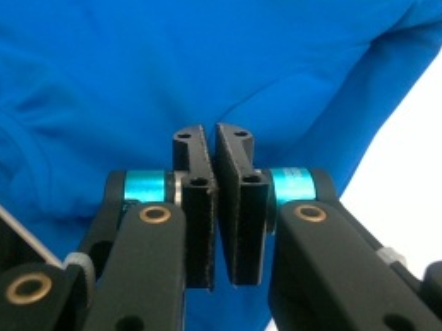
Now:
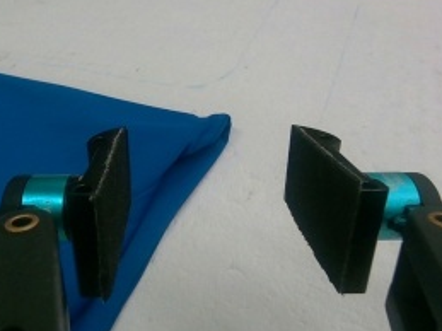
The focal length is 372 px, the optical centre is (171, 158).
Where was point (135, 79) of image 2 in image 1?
out of view
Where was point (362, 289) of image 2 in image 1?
on the gripper
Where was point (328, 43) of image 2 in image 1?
out of view
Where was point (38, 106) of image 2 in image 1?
out of view
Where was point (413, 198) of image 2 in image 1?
on the gripper
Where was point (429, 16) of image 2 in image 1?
out of view
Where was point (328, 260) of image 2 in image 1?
on the gripper
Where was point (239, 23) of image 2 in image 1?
out of view
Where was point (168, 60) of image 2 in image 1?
out of view
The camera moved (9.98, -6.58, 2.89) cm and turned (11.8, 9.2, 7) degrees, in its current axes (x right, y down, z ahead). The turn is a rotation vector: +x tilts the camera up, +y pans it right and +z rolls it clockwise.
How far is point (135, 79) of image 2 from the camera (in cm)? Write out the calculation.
In image 1: out of view, so can't triangulate
Estimated depth ≈ 29.1 cm
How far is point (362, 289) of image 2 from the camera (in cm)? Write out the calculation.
In image 1: it moves with the camera, so can't triangulate
Estimated depth ≈ 8.3 cm
